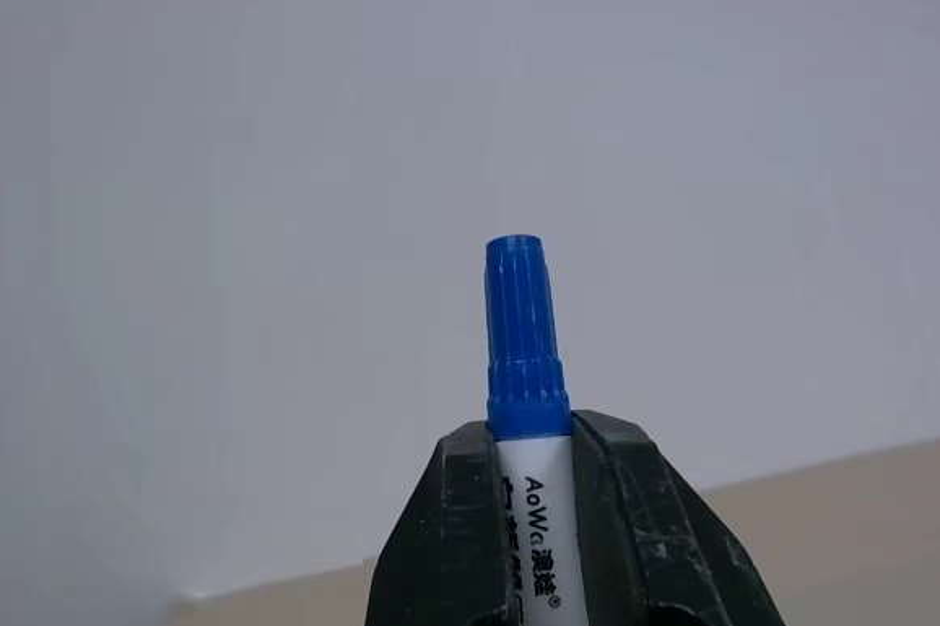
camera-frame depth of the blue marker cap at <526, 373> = 9.7 cm
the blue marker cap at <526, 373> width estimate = 1.0 cm
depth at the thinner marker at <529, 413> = 9.5 cm
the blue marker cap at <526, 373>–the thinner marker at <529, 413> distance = 0.6 cm
